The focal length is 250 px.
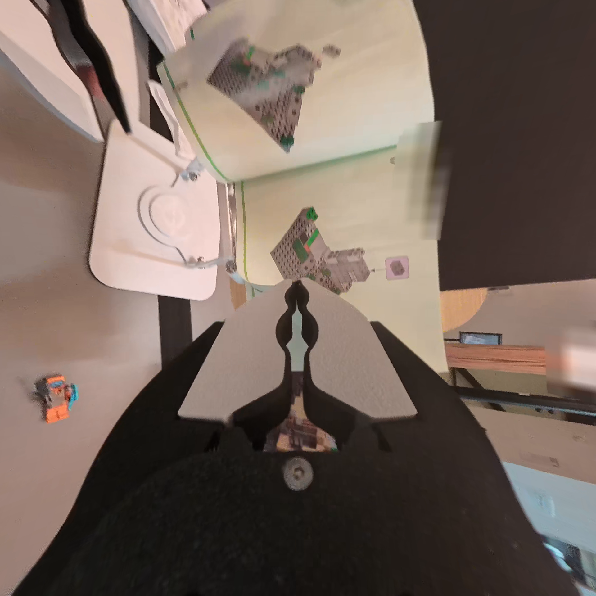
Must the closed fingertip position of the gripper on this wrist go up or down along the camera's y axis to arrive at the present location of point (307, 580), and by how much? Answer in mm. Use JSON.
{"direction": "down", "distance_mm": 51}

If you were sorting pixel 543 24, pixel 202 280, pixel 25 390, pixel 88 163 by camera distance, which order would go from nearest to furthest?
pixel 543 24 < pixel 25 390 < pixel 88 163 < pixel 202 280

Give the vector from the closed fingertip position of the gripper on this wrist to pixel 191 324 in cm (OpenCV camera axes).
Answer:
(-16.4, 4.9, 24.1)

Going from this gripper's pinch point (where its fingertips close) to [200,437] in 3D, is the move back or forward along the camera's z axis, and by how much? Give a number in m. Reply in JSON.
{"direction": "back", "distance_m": 0.085}

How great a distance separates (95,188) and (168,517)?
0.375m

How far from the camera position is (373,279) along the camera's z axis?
0.223 metres

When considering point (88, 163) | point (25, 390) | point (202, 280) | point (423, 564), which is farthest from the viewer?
point (202, 280)

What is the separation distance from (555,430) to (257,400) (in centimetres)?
547.4

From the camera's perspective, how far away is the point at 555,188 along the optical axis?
0.196 meters

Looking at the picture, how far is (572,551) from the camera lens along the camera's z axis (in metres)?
3.056

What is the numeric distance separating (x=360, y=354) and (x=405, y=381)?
1.5 cm

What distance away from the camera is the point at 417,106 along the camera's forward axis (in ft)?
0.620

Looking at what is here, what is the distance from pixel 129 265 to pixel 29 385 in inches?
6.07

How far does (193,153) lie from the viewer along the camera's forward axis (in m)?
0.395

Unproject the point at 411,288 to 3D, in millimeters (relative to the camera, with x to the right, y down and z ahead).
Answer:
(99, -8, 217)

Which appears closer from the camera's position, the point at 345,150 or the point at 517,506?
the point at 517,506

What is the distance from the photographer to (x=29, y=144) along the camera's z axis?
0.838ft

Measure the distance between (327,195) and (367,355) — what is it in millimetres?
181

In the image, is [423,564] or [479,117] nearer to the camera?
[423,564]

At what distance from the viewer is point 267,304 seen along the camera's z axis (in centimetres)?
10.5

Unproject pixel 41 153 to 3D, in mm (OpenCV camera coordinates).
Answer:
(-269, -151, 262)

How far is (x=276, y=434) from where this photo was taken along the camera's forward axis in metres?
0.323

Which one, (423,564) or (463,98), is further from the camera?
(463,98)

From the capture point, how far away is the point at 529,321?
3.944 metres

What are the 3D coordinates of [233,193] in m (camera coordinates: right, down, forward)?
(-0.062, -0.100, 0.241)

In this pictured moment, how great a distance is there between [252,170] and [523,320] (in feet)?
17.119

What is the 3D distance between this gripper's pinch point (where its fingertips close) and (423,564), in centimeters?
11.8
